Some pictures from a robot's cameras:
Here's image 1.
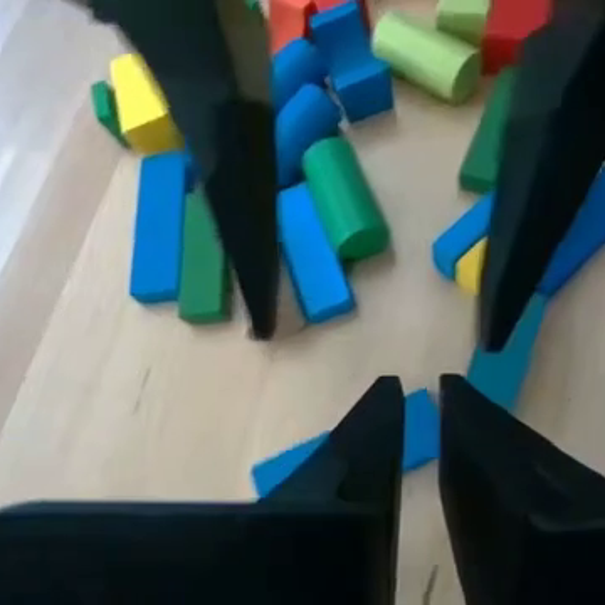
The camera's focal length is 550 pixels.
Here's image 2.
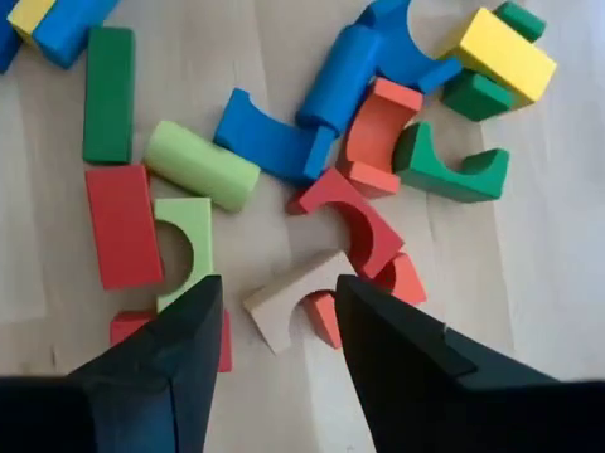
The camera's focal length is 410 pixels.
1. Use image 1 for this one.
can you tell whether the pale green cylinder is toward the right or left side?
right
